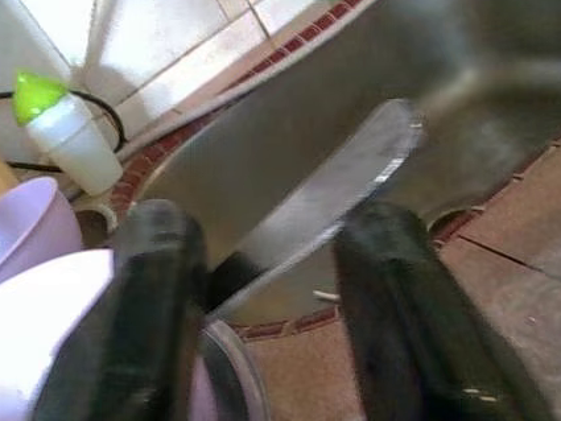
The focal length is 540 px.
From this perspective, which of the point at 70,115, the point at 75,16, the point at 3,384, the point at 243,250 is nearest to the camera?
the point at 243,250

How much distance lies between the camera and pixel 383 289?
7.8cm

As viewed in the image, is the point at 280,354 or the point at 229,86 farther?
the point at 229,86

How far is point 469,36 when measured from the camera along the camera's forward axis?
545 mm

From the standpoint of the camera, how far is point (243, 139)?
1.621 feet

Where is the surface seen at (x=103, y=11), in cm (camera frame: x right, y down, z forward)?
(-17.2, -19.3, 50.0)

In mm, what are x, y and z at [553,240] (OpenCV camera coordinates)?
(83, 9, 170)

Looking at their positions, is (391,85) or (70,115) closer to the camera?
(70,115)

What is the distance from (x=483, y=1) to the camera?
20.58 inches

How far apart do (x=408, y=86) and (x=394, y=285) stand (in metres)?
0.514

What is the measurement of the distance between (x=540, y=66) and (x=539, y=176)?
37.6cm

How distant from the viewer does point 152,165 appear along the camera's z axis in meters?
0.462

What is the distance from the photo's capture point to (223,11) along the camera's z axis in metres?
0.554

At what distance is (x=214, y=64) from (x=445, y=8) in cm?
23.7

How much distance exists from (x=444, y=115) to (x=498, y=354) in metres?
0.530

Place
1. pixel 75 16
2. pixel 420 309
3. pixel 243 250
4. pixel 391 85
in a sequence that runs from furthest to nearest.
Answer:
pixel 391 85
pixel 75 16
pixel 243 250
pixel 420 309

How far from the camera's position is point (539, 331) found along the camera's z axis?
14.8 cm

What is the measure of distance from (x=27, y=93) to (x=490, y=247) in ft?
1.188

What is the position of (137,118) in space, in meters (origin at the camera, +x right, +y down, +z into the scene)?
(-0.148, -0.096, 0.539)

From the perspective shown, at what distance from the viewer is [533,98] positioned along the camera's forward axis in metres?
0.519

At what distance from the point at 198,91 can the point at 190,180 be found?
0.121 m

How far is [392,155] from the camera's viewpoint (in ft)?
0.291

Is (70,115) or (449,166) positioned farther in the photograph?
(449,166)
